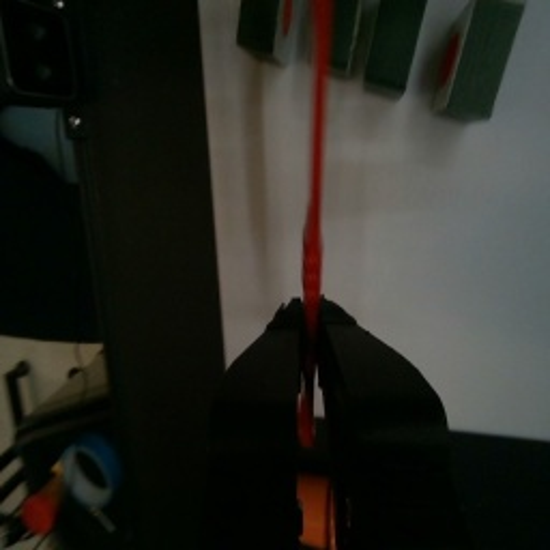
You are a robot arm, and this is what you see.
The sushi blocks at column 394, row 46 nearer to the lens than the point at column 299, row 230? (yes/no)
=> yes
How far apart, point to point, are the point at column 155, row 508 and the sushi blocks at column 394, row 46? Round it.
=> 0.33 metres
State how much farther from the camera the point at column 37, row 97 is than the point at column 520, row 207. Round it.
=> 0.03 metres
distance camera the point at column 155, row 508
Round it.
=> 0.31 metres
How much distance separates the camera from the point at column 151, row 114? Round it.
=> 0.23 metres
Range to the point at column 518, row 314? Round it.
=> 0.20 metres
